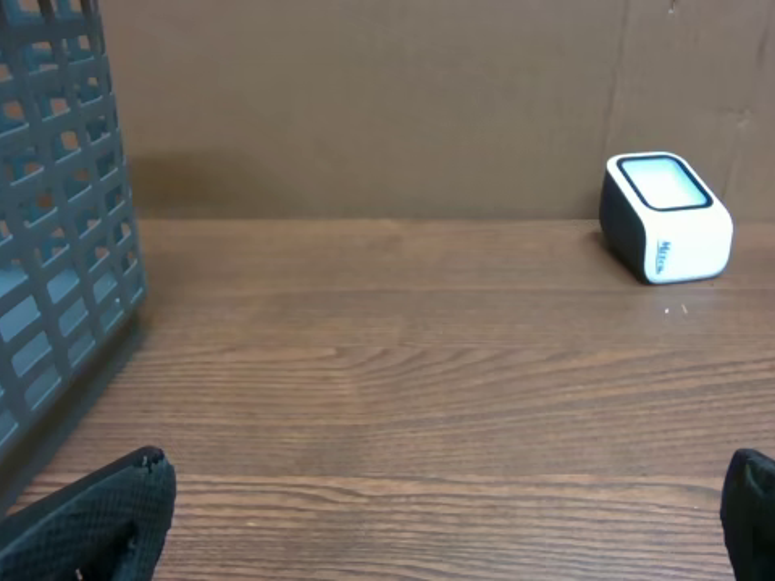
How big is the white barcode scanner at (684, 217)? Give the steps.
Actual span ≈ 11.8 cm
Opposite edges: (601, 217), (730, 217)
Span in pixels = 730 - 601 = 129 px
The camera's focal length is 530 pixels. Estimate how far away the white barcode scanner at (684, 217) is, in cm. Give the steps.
Distance = focal length · actual span / span in pixels = 530 · 11.8 / 129 = 48.5 cm
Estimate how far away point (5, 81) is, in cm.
24.8
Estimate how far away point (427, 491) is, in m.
0.289
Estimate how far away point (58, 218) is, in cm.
28.8
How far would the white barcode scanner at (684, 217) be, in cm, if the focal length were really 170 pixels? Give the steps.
Distance = focal length · actual span / span in pixels = 170 · 11.8 / 129 = 15.6 cm
